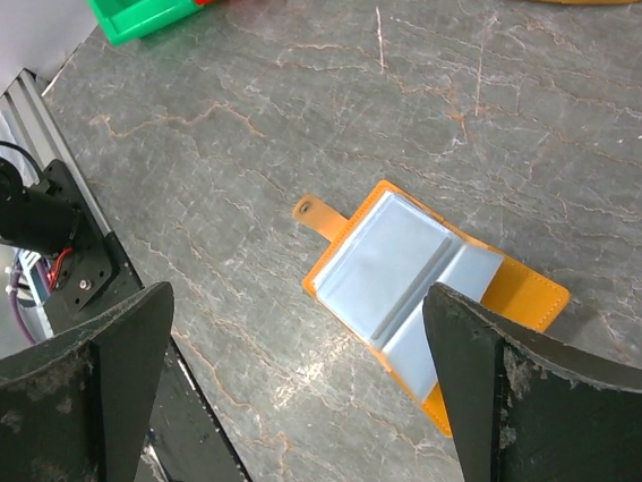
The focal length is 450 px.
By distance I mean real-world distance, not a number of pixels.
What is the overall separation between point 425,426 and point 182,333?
218mm

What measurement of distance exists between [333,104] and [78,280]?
313 millimetres

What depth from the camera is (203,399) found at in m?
0.362

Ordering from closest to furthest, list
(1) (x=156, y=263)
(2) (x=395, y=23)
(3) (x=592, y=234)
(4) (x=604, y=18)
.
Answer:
(3) (x=592, y=234) → (4) (x=604, y=18) → (2) (x=395, y=23) → (1) (x=156, y=263)

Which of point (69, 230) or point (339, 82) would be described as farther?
point (69, 230)

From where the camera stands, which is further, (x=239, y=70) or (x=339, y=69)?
(x=239, y=70)

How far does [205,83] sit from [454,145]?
27.0cm

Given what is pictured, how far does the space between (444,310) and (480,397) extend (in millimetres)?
30

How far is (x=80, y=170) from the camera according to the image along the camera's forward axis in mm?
509

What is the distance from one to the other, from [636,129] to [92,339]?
32.3 cm

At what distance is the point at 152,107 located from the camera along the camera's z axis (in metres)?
0.483

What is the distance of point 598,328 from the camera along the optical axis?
0.867 feet

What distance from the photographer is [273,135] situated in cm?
40.1

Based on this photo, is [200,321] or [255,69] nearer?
[200,321]

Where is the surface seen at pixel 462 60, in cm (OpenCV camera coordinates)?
(10.8, -13.8, 34.3)

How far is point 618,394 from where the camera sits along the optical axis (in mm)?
61

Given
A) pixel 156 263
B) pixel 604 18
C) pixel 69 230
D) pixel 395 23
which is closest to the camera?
pixel 604 18

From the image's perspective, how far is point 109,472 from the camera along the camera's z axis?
0.099m

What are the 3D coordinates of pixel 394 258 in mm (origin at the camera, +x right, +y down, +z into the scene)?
(51, 12, 311)

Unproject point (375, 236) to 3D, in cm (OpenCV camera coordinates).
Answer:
(3.9, -0.3, 32.2)

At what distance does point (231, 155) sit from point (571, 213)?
0.928 feet

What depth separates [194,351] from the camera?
378mm

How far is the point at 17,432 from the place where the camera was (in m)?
0.067
